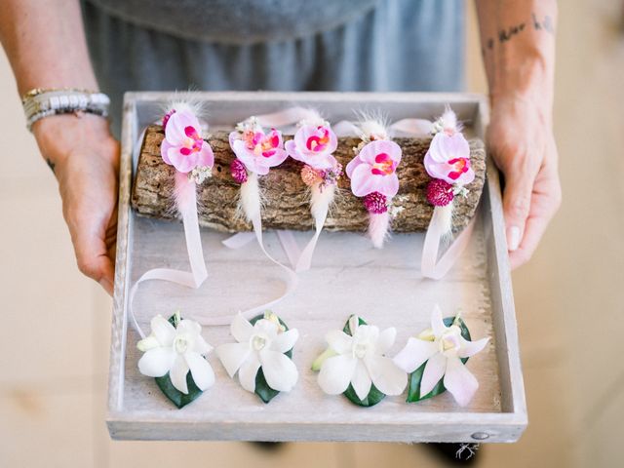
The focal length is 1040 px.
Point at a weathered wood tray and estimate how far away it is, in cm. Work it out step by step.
Location: (315, 303)
Edges: (116, 283), (514, 324)
Apparent span = √((514 − 116)² + (324 − 283)²) = 400 px
Real span ≈ 35.3 cm
Distance = focal length × real span ÷ apparent span = 1040 × 35.3 ÷ 400 = 91.8 cm
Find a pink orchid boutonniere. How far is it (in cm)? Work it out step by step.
Location: (375, 181)
Edges: (373, 126), (377, 248)
Apparent span = √((377 − 373)² + (248 − 126)²) = 122 px
Real span ≈ 10.6 cm
Distance = focal length × real span ÷ apparent span = 1040 × 10.6 ÷ 122 = 90.4 cm
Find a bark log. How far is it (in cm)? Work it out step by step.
Location: (295, 192)
Edges: (135, 186), (480, 195)
Apparent span = √((480 − 135)² + (195 − 186)²) = 345 px
Real span ≈ 30.6 cm
Distance = focal length × real span ÷ apparent span = 1040 × 30.6 ÷ 345 = 92.2 cm
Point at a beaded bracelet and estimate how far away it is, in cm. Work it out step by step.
Location: (62, 103)
Edges: (21, 104), (109, 100)
Apparent span = √((109 − 21)² + (104 − 100)²) = 88 px
Real span ≈ 8.2 cm
Distance = focal length × real span ÷ apparent span = 1040 × 8.2 ÷ 88 = 96.9 cm
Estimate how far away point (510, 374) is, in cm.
86.4
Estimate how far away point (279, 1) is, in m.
1.002
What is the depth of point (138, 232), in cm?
95.0
